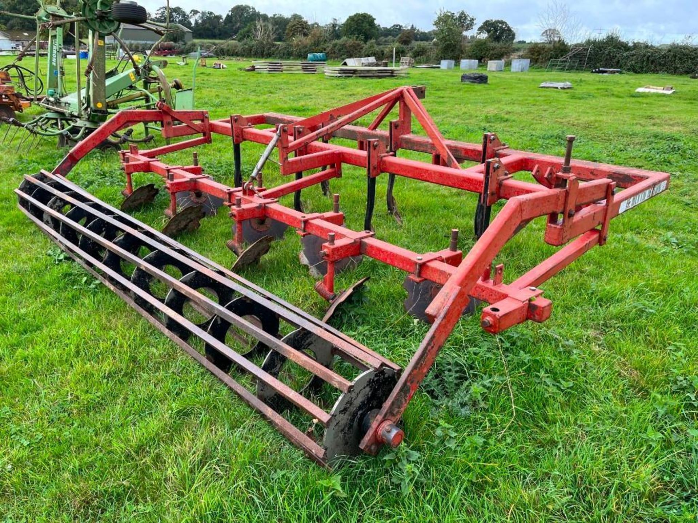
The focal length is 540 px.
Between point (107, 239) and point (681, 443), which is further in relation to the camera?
point (107, 239)

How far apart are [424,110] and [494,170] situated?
4.27 ft

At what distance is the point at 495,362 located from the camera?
9.45 ft

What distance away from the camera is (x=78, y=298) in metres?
3.63

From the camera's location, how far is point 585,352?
3020 millimetres

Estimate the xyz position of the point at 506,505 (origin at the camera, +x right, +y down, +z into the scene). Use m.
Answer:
(0.60, 0.93, 2.06)

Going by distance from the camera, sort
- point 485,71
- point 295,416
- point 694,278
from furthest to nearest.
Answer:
point 485,71
point 694,278
point 295,416

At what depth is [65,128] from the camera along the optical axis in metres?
8.49

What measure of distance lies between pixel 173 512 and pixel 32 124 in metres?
7.45

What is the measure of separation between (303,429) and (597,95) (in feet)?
57.4

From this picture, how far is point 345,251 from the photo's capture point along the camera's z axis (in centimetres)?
314

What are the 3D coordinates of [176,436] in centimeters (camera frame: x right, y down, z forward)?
(-77, 78, 241)

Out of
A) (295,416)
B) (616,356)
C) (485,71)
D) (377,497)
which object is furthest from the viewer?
(485,71)

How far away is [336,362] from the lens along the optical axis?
285 cm

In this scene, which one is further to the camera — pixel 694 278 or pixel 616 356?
pixel 694 278

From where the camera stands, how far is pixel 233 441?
233cm

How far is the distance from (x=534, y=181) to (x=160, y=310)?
4707mm

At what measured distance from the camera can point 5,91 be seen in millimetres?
9039

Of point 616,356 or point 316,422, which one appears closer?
point 316,422

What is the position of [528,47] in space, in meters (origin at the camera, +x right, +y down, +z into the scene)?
(11.88, -14.17, 35.78)

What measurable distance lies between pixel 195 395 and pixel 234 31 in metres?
64.9

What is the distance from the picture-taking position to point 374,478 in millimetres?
2158

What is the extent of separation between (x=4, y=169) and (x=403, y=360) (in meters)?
6.36
